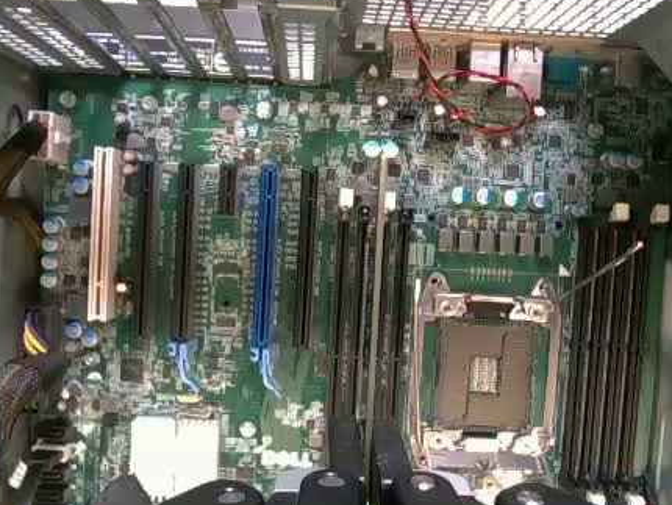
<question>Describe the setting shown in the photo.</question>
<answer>It is the inside of an open computer case, with a circuit board filling most of the view.</answer>
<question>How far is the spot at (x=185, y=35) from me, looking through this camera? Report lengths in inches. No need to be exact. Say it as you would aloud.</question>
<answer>Ten inches.</answer>
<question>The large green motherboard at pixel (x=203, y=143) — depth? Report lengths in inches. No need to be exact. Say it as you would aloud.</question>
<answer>Twelve inches.</answer>
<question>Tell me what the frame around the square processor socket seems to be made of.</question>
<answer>It seems to be made of metal.</answer>
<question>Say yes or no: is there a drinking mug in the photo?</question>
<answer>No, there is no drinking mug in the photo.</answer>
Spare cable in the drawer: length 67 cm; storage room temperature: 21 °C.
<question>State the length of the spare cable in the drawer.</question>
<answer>The spare cable in the drawer is 67 cm long.</answer>
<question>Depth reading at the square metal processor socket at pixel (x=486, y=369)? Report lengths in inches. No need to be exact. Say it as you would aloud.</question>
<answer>Thirteen inches.</answer>
